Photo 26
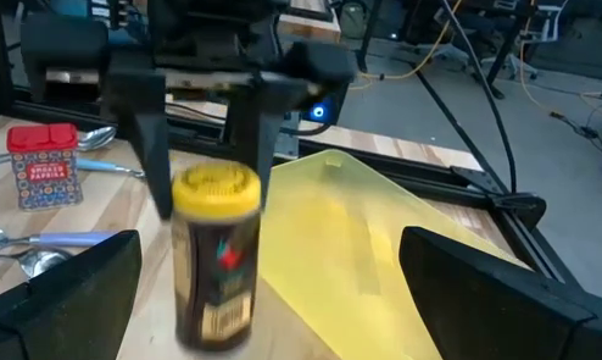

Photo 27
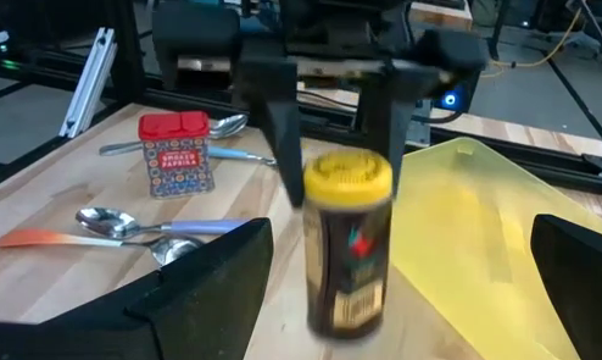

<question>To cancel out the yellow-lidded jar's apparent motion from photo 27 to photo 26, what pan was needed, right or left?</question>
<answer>left</answer>
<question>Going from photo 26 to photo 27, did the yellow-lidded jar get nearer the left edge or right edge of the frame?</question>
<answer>right edge</answer>
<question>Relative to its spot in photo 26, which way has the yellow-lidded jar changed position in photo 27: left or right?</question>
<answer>right</answer>
